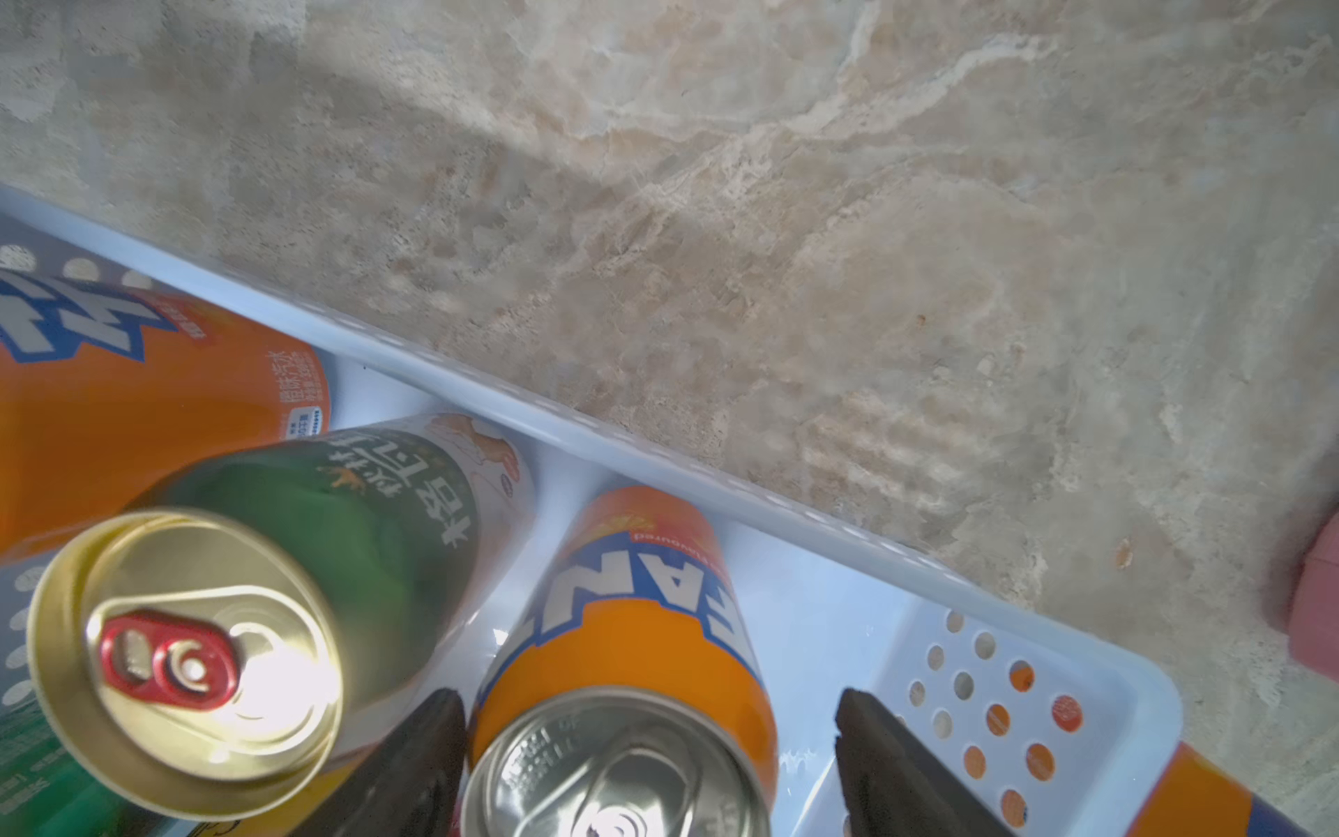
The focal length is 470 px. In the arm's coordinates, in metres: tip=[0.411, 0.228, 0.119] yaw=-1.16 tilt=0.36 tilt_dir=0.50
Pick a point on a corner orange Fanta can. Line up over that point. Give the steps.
Corner orange Fanta can: pixel (621, 725)
Going straight down, the gripper lands at: (653, 709)
Offset right in the picture ≈ -0.005 m
Offset up in the picture ≈ 0.008 m, ignoring height (the point only appears below the landing spot because of the viewpoint)
Picture right, in the arm's axes = (cos(yaw), sin(yaw)) = (cos(-1.16), sin(-1.16)) = (0.399, -0.917)
Picture up, in the arm's axes = (-sin(yaw), cos(yaw)) = (0.917, 0.399)
Move = offset right × picture right + offset up × picture up = -0.005 × (0.399, -0.917) + 0.008 × (0.917, 0.399) = (0.005, 0.008) m
Target = tip + move = (0.411, 0.228) + (0.005, 0.008) = (0.416, 0.236) m
Distance to move = √(0.005² + 0.008²) = 0.009 m
Lined up to begin with (within 0.02 m)? 0.009 < 0.02, so yes
